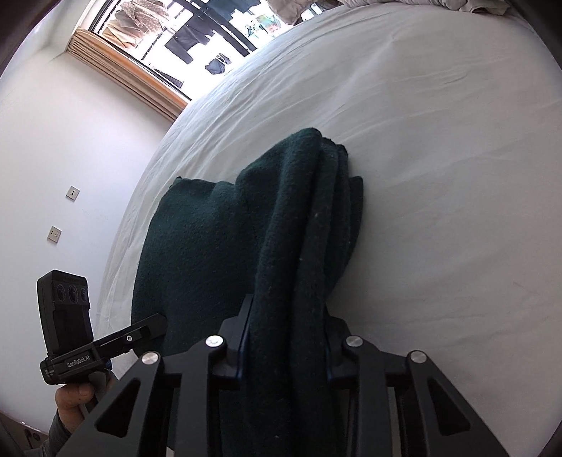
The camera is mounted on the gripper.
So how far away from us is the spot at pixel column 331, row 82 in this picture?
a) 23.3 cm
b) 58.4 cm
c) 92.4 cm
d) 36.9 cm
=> a)
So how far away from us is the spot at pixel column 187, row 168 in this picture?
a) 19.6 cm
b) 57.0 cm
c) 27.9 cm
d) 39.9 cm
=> d)
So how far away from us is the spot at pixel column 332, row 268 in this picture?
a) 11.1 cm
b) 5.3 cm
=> a)
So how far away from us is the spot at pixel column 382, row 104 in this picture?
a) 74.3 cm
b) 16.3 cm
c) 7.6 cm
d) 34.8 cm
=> b)
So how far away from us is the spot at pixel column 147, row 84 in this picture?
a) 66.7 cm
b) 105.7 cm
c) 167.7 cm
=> c)
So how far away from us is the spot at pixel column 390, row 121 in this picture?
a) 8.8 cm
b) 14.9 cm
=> b)
